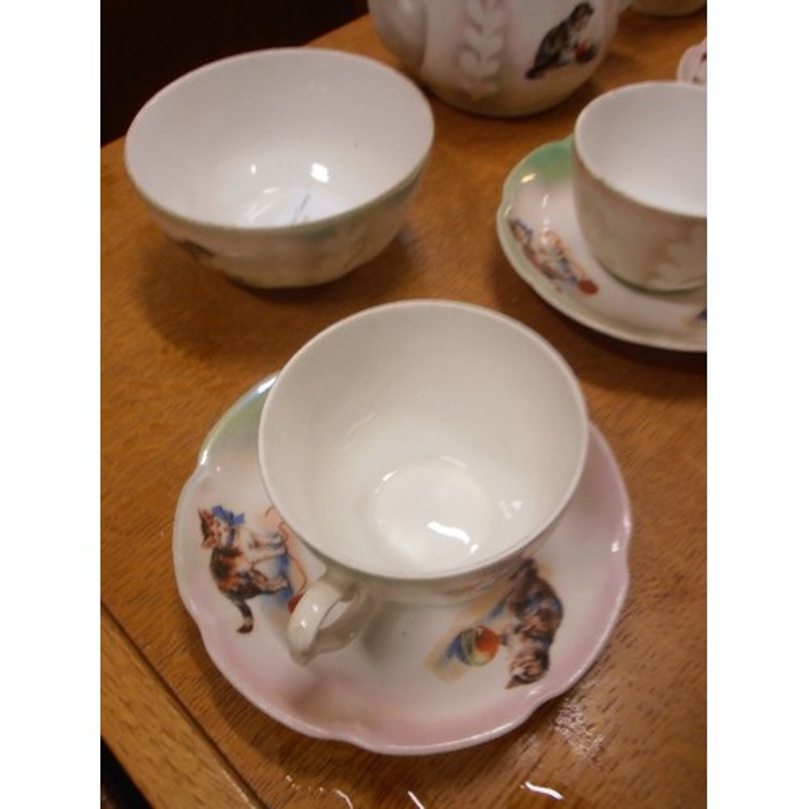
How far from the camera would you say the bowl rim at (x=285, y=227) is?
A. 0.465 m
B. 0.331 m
B. 0.331 m
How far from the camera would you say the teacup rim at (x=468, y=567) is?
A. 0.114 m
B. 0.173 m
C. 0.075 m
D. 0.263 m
D. 0.263 m
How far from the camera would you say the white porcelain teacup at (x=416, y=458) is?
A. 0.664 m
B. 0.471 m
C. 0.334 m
C. 0.334 m
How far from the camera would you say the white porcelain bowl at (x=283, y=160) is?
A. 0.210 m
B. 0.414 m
B. 0.414 m
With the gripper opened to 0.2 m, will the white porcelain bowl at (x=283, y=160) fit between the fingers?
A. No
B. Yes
B. Yes
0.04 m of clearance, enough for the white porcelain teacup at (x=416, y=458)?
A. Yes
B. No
B. No
